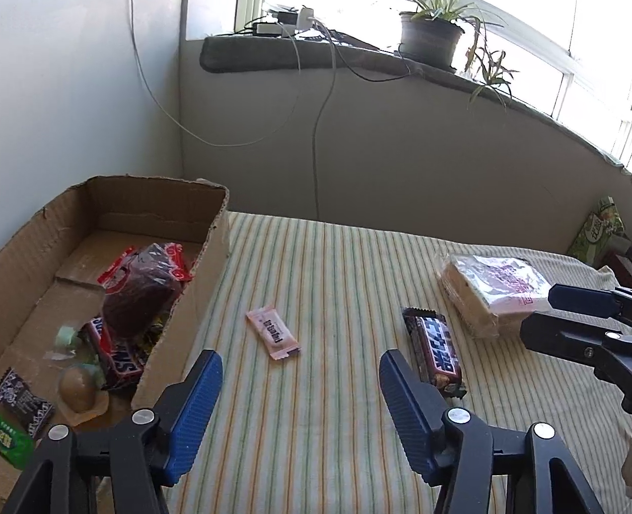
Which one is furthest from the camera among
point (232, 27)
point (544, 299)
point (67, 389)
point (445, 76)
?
point (232, 27)

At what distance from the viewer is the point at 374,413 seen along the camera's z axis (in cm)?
17.8

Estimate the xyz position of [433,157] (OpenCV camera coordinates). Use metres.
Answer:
(0.257, -0.219, 0.621)

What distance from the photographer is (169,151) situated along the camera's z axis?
55.5 centimetres

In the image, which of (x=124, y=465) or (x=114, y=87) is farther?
(x=114, y=87)

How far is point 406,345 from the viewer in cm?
22.5

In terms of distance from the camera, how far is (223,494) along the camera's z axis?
0.401ft

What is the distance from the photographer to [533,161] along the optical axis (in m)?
0.62

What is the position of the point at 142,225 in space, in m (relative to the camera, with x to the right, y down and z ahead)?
(-0.168, -0.033, 0.267)

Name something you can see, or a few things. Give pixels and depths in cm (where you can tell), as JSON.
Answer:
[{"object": "green packet", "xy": [600, 233]}, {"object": "small pink packet", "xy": [272, 333], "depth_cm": 21.0}, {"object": "wrapped bread pack", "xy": [494, 288], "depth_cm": 23.5}, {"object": "cardboard box", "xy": [207, 263]}, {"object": "potted plant", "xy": [431, 31], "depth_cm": 48.0}, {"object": "red bag", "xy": [141, 288], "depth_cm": 15.2}]

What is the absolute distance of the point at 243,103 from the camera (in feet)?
1.82

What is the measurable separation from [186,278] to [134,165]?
38.4cm

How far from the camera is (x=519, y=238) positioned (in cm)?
75.5

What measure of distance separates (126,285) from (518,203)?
857 mm

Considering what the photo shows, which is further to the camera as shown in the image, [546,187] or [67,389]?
[546,187]

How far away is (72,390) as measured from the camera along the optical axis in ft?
0.42

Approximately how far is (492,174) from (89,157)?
31.11 inches

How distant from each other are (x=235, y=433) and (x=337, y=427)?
61mm
